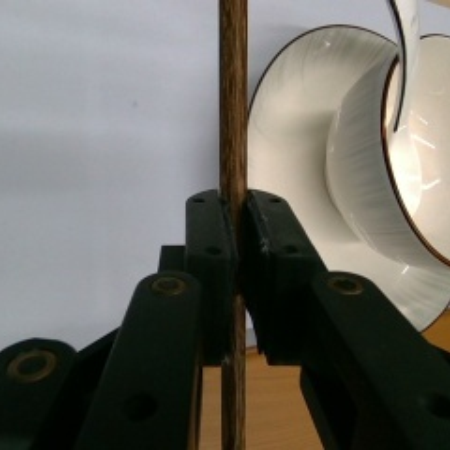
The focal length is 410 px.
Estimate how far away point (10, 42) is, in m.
0.175
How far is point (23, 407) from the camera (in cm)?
5.2
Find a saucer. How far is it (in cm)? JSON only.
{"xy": [323, 60], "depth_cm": 23.6}
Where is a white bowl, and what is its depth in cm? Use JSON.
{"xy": [428, 180], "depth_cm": 23.6}
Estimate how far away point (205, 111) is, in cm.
21.7
